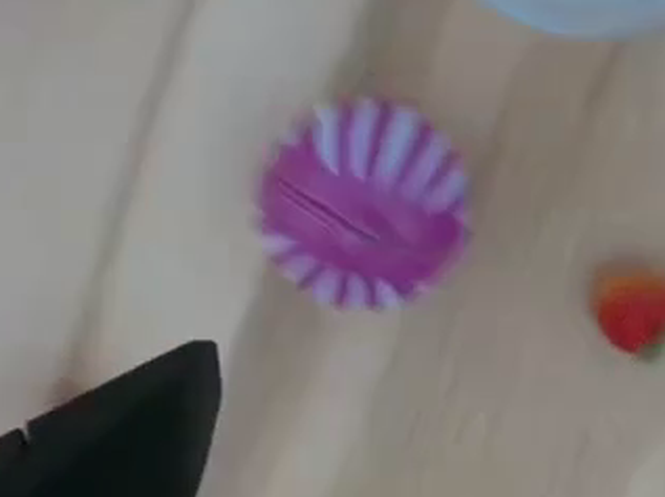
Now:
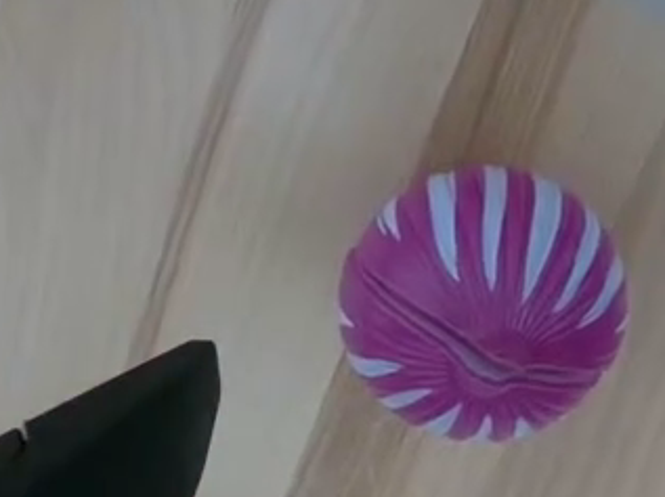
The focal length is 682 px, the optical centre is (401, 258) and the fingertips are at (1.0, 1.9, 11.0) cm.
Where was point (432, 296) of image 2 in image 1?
[319, 187]
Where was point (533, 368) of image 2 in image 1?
[394, 242]
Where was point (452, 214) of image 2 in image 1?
[332, 130]
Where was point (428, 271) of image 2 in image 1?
[313, 168]
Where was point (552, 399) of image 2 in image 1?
[413, 271]
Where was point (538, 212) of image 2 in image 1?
[396, 131]
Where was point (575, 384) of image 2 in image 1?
[425, 258]
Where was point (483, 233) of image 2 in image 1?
[354, 142]
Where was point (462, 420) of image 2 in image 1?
[344, 287]
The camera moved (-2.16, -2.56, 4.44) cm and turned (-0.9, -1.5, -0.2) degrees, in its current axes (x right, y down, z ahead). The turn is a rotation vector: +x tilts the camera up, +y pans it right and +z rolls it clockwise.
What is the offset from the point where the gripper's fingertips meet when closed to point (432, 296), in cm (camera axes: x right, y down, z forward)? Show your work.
Match in image 1: (319, 187)
Lens distortion: small
With the camera's turn undone = (319, 187) rotated by (0.9, 1.5, 0.2) degrees = (337, 176)
Parallax in y = 176 - 296 = -120 px
Pixels from centre = 176 - 258 = -82 px
Depth = (focal length · move down - pixels from centre · move ahead) / parallax = (682 · (-2.56) - (-82) · 4.44) / (-120) = (-1745.92 - (-364.08)) / (-120) = -1381.84 / (-120) = 11.5 cm
Right of the camera = (x - centre x) · depth / focal length = (432 - 401) · 11.5 / 682 = 0.5 cm
Down from the camera = (y - centre y) · depth / focal length = (296 - 258) · 11.5 / 682 = 0.6 cm
From the fingertips = (right, down, depth) - fingertips = (0.5, 0.6, 11.5) - (1.0, 1.9, 11.0) = (-0.5, -1.3, 0.5) cm
If I closed now, would that point be between the fingertips? maybe
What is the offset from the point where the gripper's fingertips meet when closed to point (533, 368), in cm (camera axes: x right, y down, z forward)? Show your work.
Match in image 1: (394, 242)
Lens distortion: small
With the camera's turn undone = (394, 242) rotated by (0.9, 1.5, 0.2) degrees = (412, 231)
Parallax in y = 231 - 368 = -137 px
Pixels from centre = 231 - 258 = -27 px
Depth = (focal length · move down - pixels from centre · move ahead) / parallax = (682 · (-2.56) - (-27) · 4.44) / (-137) = (-1745.92 - (-119.88)) / (-137) = -1626.04 / (-137) = 11.9 cm
Right of the camera = (x - centre x) · depth / focal length = (533 - 401) · 11.9 / 682 = 2.3 cm
Down from the camera = (y - centre y) · depth / focal length = (368 - 258) · 11.9 / 682 = 1.9 cm
From the fingertips = (right, down, depth) - fingertips = (2.3, 1.9, 11.9) - (1.0, 1.9, 11.0) = (1.3, 0.0, 0.9) cm
If I closed now, would that point be between the fingertips? maybe
